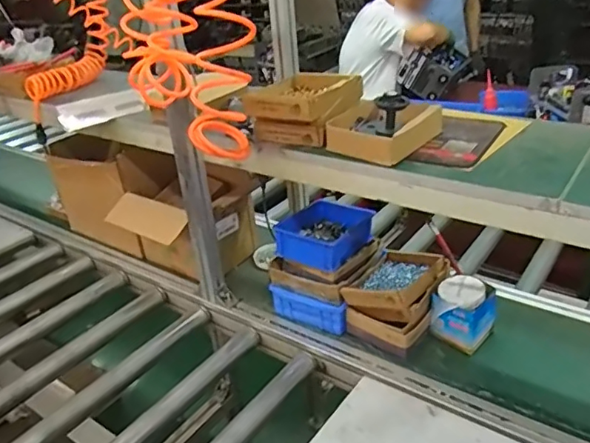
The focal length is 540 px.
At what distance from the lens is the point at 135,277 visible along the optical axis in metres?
1.422

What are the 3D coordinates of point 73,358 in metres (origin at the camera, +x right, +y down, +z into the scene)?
(-0.472, 0.291, 1.147)

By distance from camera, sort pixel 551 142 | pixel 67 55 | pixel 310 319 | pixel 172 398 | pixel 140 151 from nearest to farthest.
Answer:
pixel 551 142 < pixel 172 398 < pixel 310 319 < pixel 140 151 < pixel 67 55

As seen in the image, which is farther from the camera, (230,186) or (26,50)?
(26,50)

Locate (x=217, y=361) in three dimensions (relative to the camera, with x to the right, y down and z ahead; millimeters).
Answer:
(-157, 284, 1090)

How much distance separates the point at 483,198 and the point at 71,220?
126.7 centimetres

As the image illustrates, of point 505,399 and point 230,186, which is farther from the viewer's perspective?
point 230,186

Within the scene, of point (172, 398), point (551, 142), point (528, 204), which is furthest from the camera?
point (172, 398)

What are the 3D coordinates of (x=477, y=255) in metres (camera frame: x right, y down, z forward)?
(0.471, 0.087, 1.387)

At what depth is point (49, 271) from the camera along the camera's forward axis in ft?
4.901

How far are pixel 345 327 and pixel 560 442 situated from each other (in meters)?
0.427

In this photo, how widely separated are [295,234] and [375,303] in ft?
0.707

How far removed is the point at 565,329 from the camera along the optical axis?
108.1 centimetres

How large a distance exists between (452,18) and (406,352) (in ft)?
6.948

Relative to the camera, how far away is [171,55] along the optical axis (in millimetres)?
892

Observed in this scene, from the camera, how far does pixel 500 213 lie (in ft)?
2.516

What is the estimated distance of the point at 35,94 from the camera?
4.515 ft

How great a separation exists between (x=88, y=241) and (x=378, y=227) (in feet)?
2.748

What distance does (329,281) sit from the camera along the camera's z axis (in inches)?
41.63

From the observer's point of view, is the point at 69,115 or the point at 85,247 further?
the point at 85,247

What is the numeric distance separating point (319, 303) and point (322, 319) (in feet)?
0.128

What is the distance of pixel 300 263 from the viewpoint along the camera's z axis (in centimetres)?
108.1

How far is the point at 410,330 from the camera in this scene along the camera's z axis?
1.017 meters
